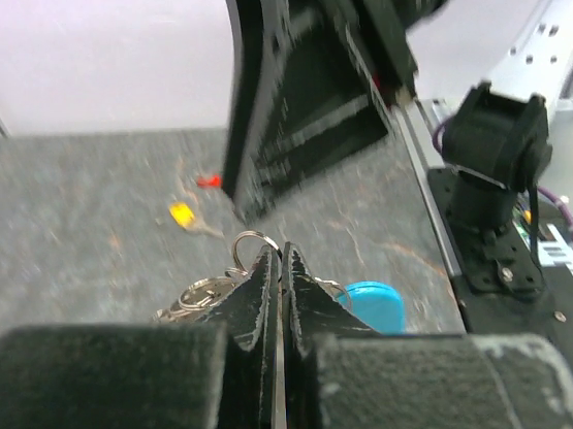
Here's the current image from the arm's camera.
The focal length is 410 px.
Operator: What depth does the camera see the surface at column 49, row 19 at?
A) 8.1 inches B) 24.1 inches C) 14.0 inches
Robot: B
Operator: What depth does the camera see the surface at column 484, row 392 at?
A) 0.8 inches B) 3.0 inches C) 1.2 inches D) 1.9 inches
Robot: C
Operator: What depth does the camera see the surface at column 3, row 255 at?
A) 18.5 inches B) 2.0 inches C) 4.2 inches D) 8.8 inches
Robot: A
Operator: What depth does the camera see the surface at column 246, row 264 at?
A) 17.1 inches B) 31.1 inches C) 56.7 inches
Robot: A
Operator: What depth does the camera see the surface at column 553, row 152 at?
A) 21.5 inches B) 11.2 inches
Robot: A
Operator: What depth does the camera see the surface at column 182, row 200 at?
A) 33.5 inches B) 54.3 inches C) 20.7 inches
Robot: C
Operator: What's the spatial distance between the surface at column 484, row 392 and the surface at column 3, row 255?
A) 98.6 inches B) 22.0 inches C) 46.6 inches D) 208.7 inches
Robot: B
